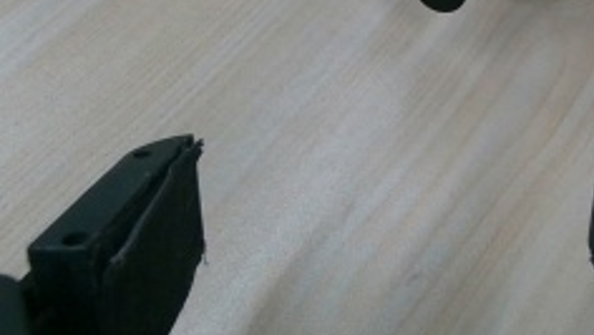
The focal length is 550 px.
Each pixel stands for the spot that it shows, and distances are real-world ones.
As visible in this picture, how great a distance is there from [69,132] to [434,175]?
0.102 metres

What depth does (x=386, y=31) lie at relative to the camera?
0.537 ft

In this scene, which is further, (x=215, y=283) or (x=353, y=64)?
(x=353, y=64)

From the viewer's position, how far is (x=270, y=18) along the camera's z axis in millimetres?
171

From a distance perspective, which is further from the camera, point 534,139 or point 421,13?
point 421,13

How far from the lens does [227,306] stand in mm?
133

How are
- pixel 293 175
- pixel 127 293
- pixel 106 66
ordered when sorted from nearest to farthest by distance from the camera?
pixel 127 293
pixel 293 175
pixel 106 66

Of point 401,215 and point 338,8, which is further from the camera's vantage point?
point 338,8

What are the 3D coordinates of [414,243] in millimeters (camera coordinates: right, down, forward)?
(29, 18, 134)

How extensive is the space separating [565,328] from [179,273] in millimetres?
86

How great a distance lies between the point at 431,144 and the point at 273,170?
0.141 ft

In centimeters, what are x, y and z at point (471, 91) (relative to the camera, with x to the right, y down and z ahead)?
(5.0, -2.2, 15.1)

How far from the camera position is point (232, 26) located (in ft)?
0.562

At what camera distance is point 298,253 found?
0.136 m

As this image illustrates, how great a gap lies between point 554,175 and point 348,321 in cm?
6.5

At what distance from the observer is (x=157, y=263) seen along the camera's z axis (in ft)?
0.268

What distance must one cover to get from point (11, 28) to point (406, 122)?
12.9 cm

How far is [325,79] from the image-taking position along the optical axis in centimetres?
15.8

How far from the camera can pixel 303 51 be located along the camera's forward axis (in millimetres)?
164

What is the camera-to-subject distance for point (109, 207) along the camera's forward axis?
0.075m

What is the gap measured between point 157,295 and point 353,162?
0.075m

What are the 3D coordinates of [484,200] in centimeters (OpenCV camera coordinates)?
(4.8, 0.8, 13.6)

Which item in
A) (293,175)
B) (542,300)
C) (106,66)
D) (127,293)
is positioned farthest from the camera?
(106,66)
